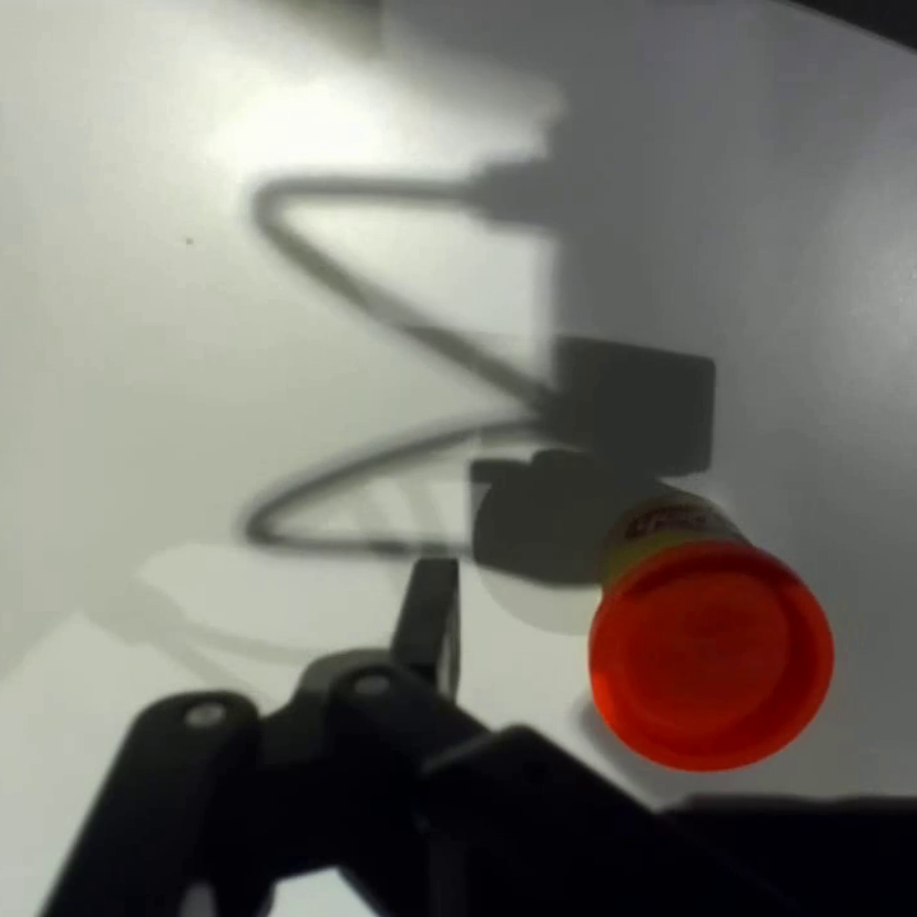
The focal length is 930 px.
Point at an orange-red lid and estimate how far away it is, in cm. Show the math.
Position in the image: (711, 652)
Edge pixels: (589, 655), (832, 655)
Size in pixels = 832 - 589 = 243 px
True size ≈ 5.3 cm
Depth = focal length × true size / size in pixels = 930 × 5.3 / 243 = 20.3 cm
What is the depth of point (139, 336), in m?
0.23
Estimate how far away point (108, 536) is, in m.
0.24
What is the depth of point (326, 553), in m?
0.25
